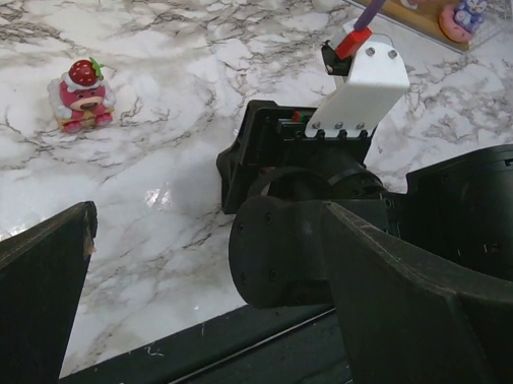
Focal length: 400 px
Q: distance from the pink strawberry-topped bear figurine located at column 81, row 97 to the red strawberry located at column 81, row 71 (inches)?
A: 1.0
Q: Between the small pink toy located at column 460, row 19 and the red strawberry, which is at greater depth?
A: small pink toy
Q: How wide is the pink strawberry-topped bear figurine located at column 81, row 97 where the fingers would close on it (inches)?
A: 1.9
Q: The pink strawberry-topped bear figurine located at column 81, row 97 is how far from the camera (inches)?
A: 12.7
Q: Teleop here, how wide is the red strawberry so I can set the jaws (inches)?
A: 0.8
